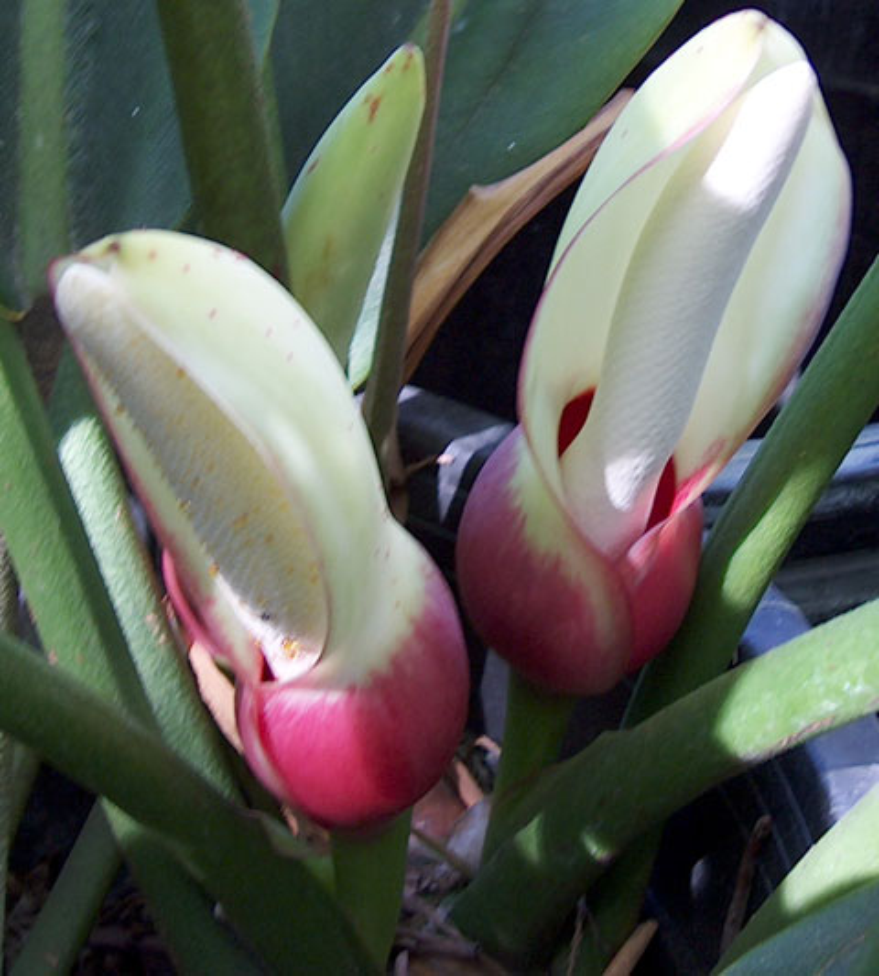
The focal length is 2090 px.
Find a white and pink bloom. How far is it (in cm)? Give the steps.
Location: (656, 352)
Endpoints: (535, 682), (777, 28)
Span in the image = √((777 - 535)² + (682 - 28)²) = 697 px
Actual span ≈ 16.5 cm
Depth = focal length × actual span / span in the image = 2090 × 16.5 / 697 = 49.5 cm
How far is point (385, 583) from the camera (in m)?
0.450
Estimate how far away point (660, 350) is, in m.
0.471
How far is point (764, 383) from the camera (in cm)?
50.6
